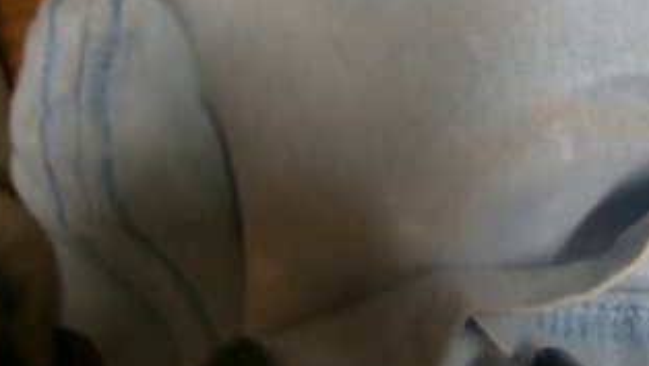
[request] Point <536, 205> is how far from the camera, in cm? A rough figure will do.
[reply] 11 cm.
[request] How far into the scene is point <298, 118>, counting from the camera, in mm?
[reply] 116 mm.
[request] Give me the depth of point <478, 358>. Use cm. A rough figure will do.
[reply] 10 cm.
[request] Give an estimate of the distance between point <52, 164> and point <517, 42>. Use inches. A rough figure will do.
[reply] 3 in.
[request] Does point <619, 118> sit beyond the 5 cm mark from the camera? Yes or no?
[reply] Yes.
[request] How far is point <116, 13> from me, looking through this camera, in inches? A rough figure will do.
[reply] 5 in.
